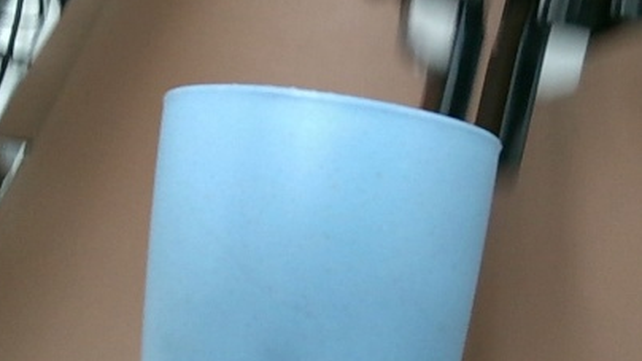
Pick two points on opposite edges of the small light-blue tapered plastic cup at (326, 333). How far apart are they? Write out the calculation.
Real size: about 6.4 cm
Edges: (146, 312), (461, 350)
Size in pixels = sqrt((461 - 146)^2 + (350 - 312)^2) = 317 px
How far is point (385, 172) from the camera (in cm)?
10.5
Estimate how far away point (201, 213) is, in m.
0.111
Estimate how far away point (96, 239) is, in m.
0.505
